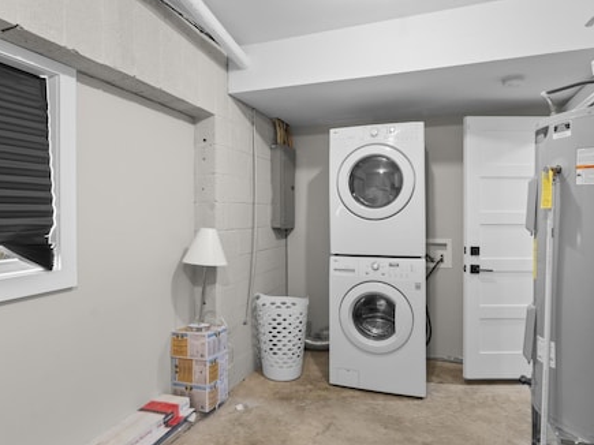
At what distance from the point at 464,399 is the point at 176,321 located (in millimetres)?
2012

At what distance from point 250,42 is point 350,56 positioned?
702mm

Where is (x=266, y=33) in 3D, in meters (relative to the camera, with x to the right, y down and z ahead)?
(-0.20, -1.23, 2.65)

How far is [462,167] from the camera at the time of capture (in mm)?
3632

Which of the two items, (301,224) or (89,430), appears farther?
(301,224)

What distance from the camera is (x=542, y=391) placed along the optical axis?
5.31 ft

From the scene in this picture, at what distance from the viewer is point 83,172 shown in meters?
1.90

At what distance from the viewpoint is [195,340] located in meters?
2.45

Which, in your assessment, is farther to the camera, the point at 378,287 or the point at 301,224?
the point at 301,224

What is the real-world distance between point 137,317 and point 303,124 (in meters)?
2.44

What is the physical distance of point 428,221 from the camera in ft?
12.1

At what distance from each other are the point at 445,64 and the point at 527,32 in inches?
16.6

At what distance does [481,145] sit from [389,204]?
887 millimetres

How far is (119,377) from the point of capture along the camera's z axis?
2123mm

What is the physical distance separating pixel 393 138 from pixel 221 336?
1.76 meters

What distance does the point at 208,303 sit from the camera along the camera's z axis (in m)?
2.78

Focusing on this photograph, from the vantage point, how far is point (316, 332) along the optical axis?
157 inches

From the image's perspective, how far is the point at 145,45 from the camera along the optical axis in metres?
2.05

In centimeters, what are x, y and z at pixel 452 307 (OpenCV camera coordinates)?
(133, 73, 367)

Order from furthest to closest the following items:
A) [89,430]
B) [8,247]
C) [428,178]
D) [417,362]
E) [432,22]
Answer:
1. [428,178]
2. [417,362]
3. [432,22]
4. [89,430]
5. [8,247]

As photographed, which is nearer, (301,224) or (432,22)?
(432,22)

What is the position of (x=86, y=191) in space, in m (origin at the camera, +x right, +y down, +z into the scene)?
(-1.02, -0.15, 1.91)

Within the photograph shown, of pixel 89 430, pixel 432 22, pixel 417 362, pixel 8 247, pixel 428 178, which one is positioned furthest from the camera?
pixel 428 178
